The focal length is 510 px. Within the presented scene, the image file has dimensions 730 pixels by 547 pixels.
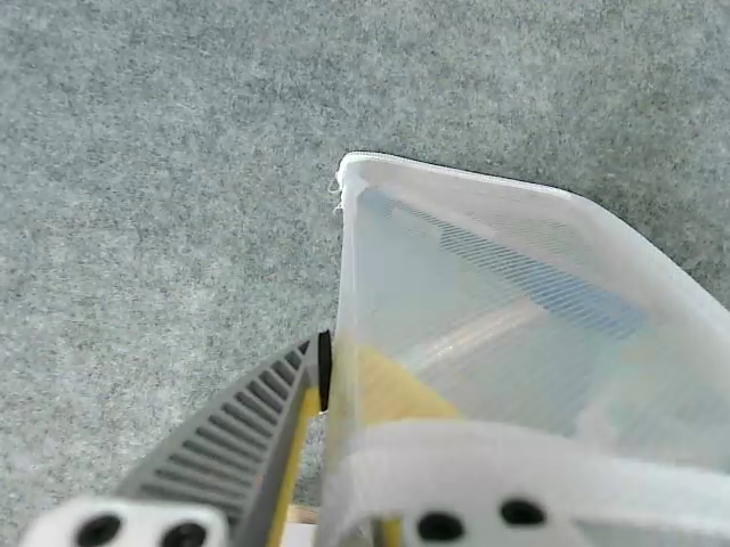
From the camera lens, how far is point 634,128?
0.843 ft

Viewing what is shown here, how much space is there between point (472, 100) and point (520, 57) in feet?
0.101

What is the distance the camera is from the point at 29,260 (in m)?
0.239

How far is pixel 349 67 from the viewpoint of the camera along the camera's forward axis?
23.7 centimetres

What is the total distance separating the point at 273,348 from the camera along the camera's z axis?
260 mm

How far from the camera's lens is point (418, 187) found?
0.812ft

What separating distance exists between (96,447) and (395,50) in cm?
24.0

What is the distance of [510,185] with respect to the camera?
25.0 cm

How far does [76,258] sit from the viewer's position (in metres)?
0.240

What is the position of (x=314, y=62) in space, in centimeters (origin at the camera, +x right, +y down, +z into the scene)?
(-2.2, -9.8, 23.6)

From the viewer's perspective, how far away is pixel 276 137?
24.0cm

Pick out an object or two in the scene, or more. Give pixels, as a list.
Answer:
- mesh pouch (502, 309)

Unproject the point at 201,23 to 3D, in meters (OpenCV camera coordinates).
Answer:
(-0.071, -0.112, 0.229)

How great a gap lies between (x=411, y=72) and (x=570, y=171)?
9.3 cm

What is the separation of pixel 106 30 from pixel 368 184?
133 mm
